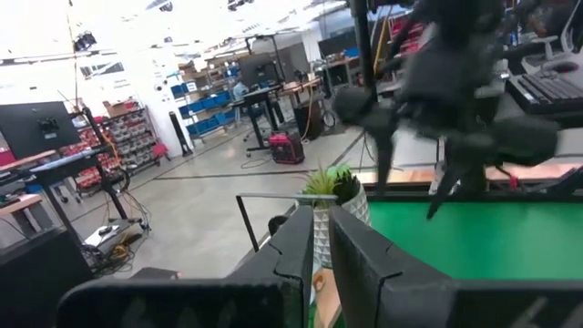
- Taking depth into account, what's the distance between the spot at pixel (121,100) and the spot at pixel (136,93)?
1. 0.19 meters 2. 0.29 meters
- 2
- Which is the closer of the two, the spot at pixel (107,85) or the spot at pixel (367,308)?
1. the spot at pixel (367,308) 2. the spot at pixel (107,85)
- 1
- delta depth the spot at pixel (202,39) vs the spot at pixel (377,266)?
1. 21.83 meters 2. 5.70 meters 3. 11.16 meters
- 2
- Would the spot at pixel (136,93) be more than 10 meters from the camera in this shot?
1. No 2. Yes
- 1
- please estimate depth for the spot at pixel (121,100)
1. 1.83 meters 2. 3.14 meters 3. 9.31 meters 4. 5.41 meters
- 4
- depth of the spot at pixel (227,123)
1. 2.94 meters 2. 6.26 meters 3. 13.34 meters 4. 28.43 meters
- 2
